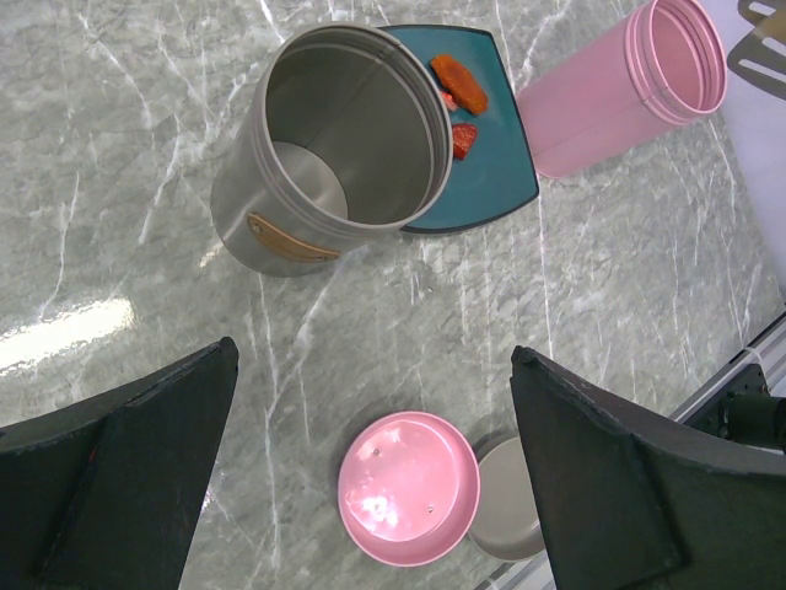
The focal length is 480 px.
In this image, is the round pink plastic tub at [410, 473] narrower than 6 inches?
yes
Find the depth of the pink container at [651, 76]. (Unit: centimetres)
about 36.7 centimetres
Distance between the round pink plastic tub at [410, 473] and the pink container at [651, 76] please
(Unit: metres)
about 0.363 metres
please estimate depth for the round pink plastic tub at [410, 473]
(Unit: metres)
about 0.386 metres
